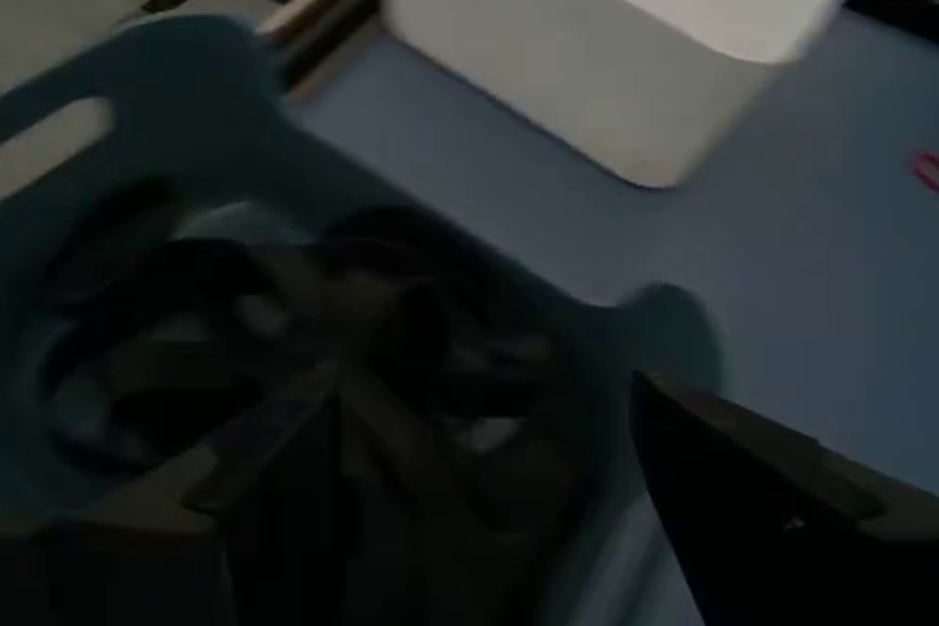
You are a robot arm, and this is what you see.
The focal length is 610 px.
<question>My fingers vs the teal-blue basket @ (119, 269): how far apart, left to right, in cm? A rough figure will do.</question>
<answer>12 centimetres left</answer>
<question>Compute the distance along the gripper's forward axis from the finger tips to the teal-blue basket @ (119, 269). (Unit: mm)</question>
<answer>97 millimetres</answer>
